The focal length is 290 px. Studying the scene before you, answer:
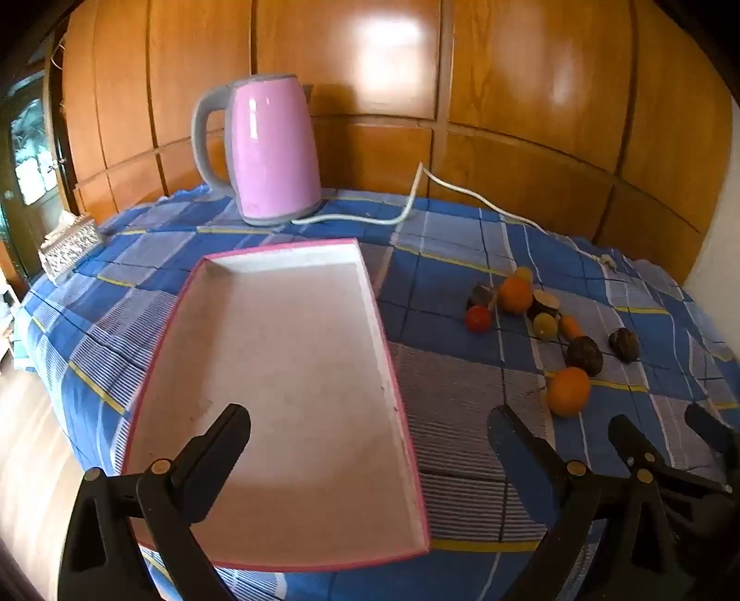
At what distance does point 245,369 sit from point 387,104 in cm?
50.0

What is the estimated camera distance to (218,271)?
0.990 ft

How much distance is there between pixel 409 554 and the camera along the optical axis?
0.101 meters

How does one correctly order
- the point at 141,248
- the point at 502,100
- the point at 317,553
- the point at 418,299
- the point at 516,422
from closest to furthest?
1. the point at 516,422
2. the point at 317,553
3. the point at 418,299
4. the point at 502,100
5. the point at 141,248

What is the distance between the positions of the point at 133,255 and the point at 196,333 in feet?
1.095

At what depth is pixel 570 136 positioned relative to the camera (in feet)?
1.118

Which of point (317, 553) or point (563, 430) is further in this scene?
point (563, 430)

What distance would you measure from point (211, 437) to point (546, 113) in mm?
612

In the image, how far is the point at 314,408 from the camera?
192 millimetres

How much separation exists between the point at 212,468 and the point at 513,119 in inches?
23.27

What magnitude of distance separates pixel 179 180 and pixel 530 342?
0.899 meters

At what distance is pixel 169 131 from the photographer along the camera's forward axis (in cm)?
49.8

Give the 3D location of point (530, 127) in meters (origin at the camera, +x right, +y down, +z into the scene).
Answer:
(0.295, -0.353, 0.361)

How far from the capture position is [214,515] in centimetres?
12.9

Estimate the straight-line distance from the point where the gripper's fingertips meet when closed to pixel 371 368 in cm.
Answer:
8.7

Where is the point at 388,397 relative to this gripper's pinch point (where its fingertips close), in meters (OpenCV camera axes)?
(0.015, 0.017, 0.059)

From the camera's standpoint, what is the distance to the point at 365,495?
14.8cm

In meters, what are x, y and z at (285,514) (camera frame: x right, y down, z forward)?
(-0.049, 0.115, 0.137)

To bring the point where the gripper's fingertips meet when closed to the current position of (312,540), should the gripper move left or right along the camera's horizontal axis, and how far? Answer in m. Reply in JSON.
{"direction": "left", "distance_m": 0.031}

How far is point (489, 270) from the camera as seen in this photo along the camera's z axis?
1.122 ft

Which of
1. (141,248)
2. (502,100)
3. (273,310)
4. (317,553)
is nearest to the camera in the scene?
(317,553)

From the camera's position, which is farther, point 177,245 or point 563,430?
point 177,245

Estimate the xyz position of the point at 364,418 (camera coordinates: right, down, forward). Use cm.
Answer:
(-0.2, 6.6, 18.7)

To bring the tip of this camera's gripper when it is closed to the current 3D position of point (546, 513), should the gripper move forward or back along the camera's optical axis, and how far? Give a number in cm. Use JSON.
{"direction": "back", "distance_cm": 7.7}

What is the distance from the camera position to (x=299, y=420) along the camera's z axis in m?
0.185

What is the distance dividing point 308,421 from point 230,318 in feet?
0.453

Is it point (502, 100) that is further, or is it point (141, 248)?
point (141, 248)
